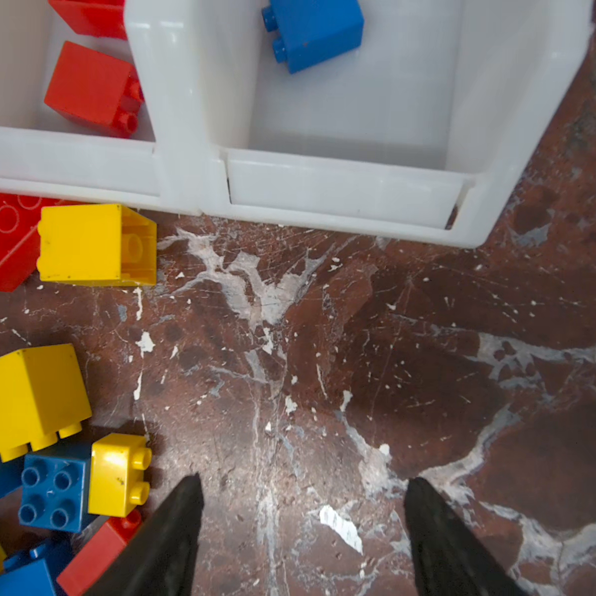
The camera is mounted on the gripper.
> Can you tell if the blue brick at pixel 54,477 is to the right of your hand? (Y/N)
N.
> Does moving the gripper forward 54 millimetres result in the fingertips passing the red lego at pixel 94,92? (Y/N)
N.
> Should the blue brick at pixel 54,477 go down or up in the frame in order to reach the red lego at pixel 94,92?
Up.
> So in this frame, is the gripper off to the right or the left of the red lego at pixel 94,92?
Right.
